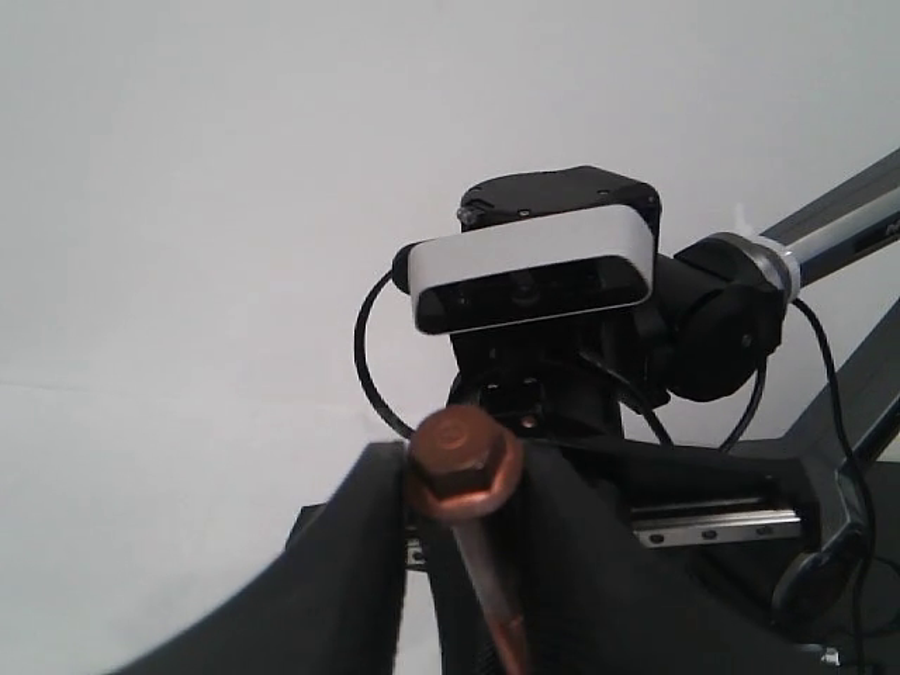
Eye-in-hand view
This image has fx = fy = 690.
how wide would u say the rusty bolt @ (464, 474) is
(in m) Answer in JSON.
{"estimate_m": 0.017}
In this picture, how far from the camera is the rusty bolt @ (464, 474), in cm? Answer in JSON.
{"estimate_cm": 10.0}
